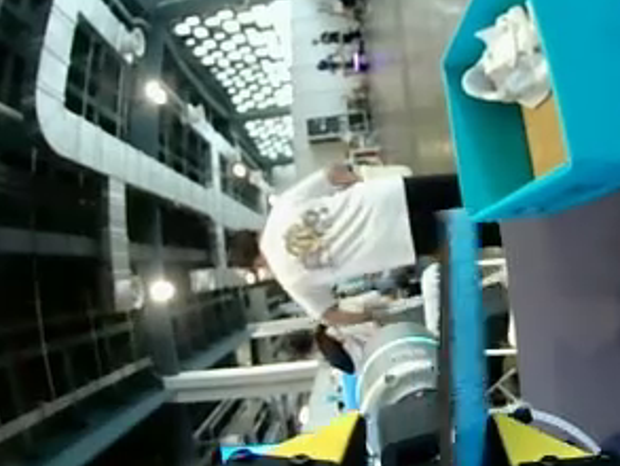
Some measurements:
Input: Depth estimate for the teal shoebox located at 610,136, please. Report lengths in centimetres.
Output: 33.6 cm.
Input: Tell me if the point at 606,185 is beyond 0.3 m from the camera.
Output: Yes.
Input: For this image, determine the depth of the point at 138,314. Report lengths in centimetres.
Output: 711.1 cm.
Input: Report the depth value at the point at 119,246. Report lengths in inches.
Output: 258.6 in.
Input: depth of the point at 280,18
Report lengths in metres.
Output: 7.435 m.
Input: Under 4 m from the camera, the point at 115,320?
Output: No.
